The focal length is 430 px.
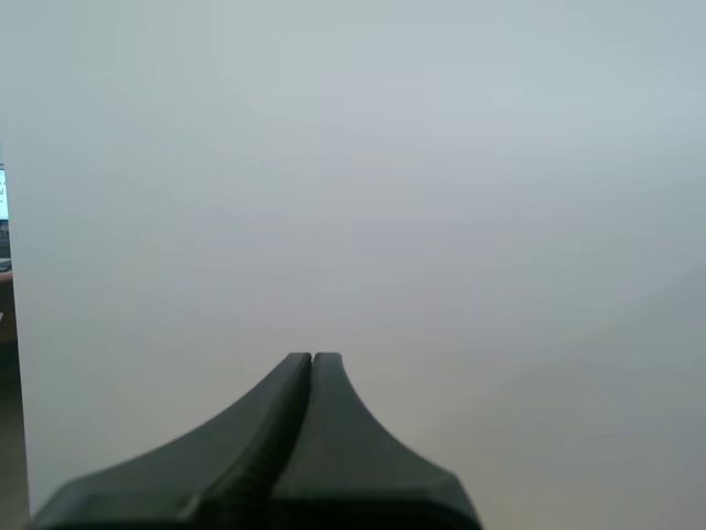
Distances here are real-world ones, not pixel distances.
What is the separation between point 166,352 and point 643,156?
67.3 centimetres

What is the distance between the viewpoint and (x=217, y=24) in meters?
0.497

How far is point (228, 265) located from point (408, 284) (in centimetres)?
23.9

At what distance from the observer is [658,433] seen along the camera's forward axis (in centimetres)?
58.2

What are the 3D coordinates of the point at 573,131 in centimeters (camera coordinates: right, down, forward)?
(25.6, -15.7, 51.3)

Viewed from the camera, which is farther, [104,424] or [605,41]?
[104,424]

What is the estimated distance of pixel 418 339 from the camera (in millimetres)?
576

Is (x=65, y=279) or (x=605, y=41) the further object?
(x=65, y=279)

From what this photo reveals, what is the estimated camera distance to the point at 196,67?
0.509 m

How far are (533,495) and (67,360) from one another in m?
0.692

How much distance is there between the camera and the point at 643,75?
0.496 metres

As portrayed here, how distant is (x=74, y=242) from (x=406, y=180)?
45.1 cm

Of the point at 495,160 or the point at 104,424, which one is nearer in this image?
the point at 495,160

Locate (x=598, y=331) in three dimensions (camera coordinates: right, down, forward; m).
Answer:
(0.315, 0.092, 0.563)

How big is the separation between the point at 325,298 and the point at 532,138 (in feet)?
1.072

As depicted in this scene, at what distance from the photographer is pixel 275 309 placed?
0.578 meters

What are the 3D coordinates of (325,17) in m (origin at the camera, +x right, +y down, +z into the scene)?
(-0.040, -0.283, 0.492)

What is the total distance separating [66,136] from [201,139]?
175 mm

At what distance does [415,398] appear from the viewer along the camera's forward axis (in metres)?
0.591

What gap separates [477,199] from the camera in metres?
0.537

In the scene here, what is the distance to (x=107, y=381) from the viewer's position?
610 millimetres
